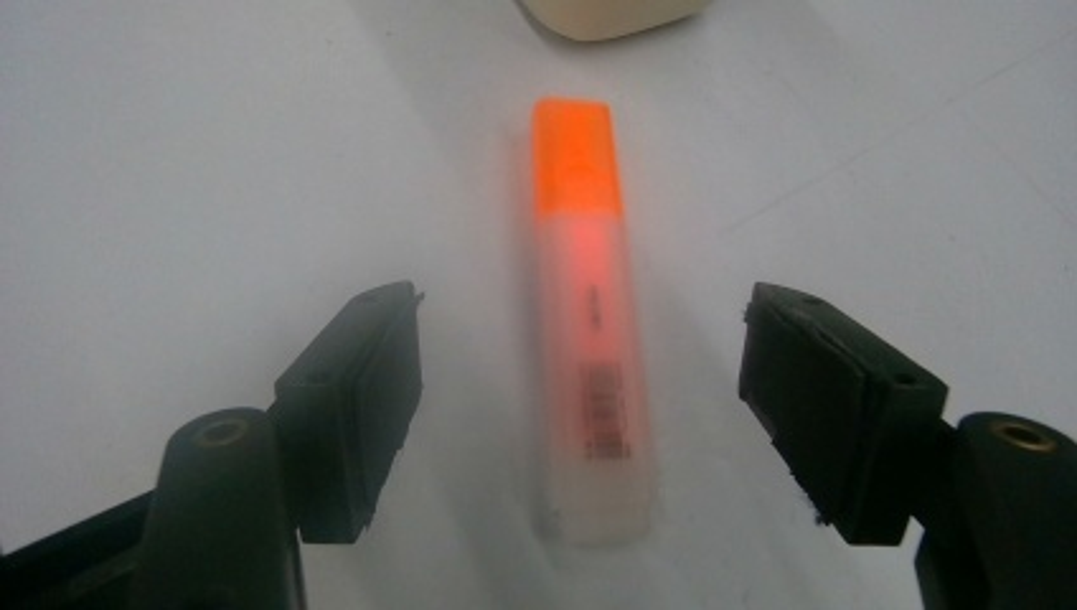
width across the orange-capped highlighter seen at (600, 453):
2.2 cm.
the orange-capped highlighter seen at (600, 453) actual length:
11.9 cm.
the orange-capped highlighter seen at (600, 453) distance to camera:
12.5 cm.
